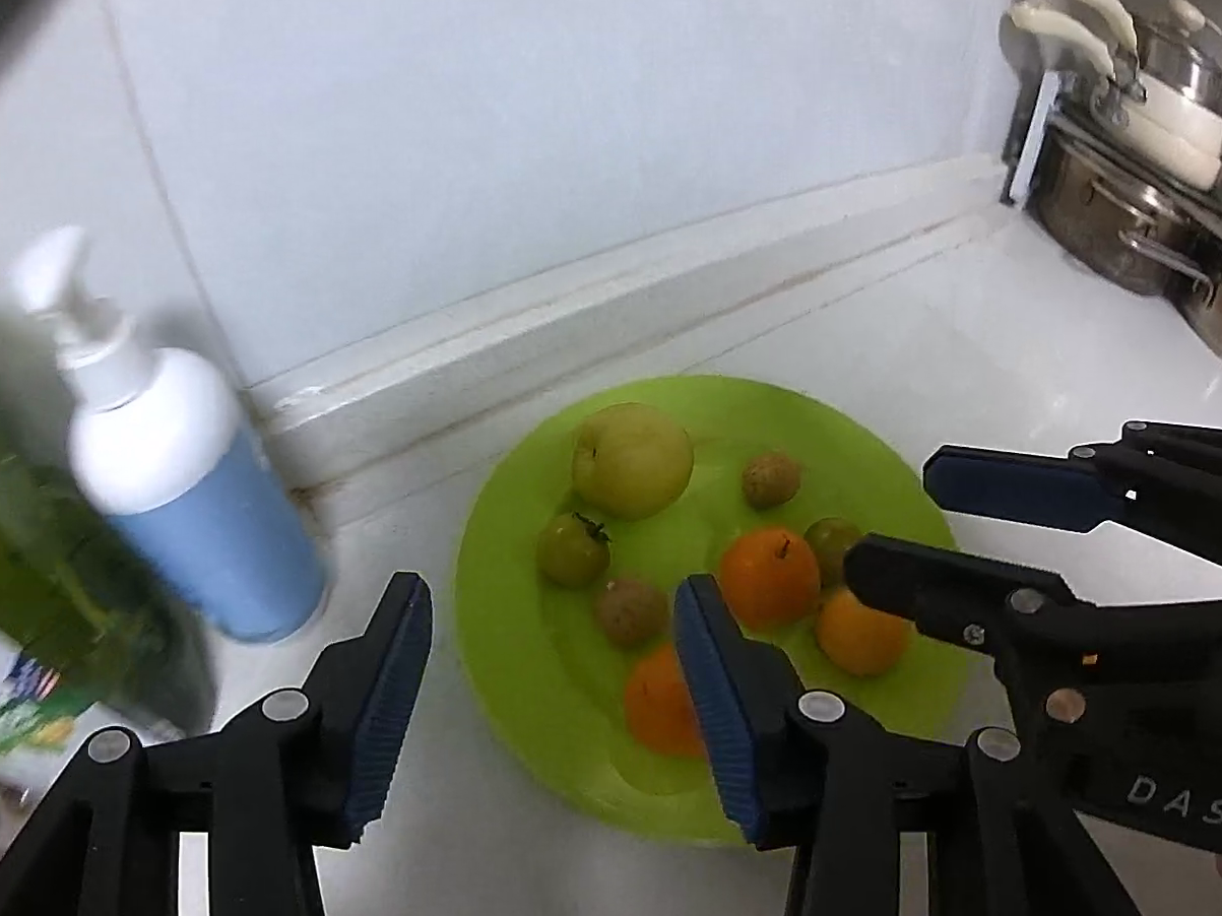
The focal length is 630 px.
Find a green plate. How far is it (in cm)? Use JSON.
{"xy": [518, 551], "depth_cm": 25.4}
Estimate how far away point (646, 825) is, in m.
0.174
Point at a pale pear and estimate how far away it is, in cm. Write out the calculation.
Position in the image: (631, 459)
Opposite edges: (573, 451), (691, 473)
Span in pixels = √((691 − 573)² + (473 − 451)²) = 120 px
Physical span ≈ 5.0 cm
Depth = focal length × physical span / span in pixels = 630 × 5.0 / 120 = 26.2 cm
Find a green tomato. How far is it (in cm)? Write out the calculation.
Position in the image: (572, 549)
Opposite edges: (573, 512), (573, 589)
Span in pixels = 589 − 512 = 77 px
Physical span ≈ 3.1 cm
Depth = focal length × physical span / span in pixels = 630 × 3.1 / 77 = 25.4 cm
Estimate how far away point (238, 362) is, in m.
0.248
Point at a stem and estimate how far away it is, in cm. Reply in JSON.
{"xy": [782, 547], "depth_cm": 21.9}
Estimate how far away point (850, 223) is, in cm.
40.0
